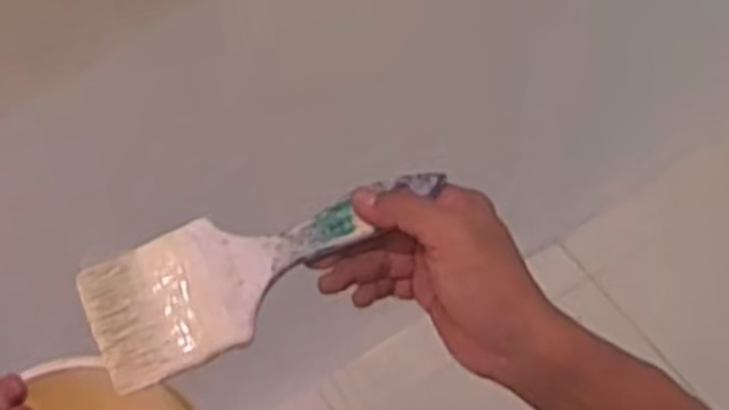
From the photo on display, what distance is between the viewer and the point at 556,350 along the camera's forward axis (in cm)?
50.2

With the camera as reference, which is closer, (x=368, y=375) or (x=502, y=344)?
(x=502, y=344)

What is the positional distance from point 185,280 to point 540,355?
191 mm

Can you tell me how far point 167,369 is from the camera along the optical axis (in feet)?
1.664

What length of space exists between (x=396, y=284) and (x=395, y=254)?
19 millimetres

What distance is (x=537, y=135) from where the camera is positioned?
1.608 meters

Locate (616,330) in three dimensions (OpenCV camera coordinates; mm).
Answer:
(394, 198, 1588)

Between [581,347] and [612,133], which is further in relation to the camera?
[612,133]

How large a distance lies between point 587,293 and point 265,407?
543 mm

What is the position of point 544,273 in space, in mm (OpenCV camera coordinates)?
(280, 108, 1573)

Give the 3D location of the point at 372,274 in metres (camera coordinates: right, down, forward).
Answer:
(0.003, 0.040, 0.549)

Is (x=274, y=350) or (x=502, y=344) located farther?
(x=274, y=350)

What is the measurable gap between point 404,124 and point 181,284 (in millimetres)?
334

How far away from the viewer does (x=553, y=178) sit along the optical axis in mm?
1602

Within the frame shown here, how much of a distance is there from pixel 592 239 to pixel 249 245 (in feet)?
3.795

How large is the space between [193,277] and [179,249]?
0.018m

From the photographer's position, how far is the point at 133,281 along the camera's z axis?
51.8 cm

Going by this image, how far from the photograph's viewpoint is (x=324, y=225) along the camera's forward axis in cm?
52.9

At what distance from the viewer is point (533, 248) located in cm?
157.6

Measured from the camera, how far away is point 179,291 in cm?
52.1

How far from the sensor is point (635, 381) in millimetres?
505
